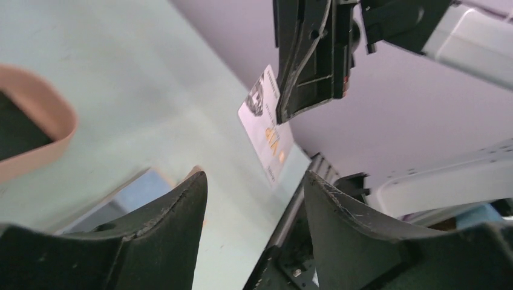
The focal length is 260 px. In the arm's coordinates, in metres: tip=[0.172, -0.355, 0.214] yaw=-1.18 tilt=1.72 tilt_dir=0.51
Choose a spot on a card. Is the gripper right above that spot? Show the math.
Card: pixel (266, 124)
Going straight down, the gripper lands at: (123, 289)
Gap right in the image ≈ 0.008 m
Gap up in the image ≈ 0.055 m
Image right, in the arm's axes = (cos(yaw), sin(yaw)) = (cos(-1.18), sin(-1.18)) = (0.381, -0.925)
Image up, in the arm's axes = (-sin(yaw), cos(yaw)) = (0.925, 0.381)
Move = gap right × image right + gap up × image up = 0.008 × (0.381, -0.925) + 0.055 × (0.925, 0.381) = (0.054, 0.014) m
Target = tip + move = (0.172, -0.355) + (0.054, 0.014) = (0.226, -0.341) m
Distance to move = √(0.054² + 0.014²) = 0.056 m
Lined up (within 0.02 m)? 0.056 ≥ 0.02, so no
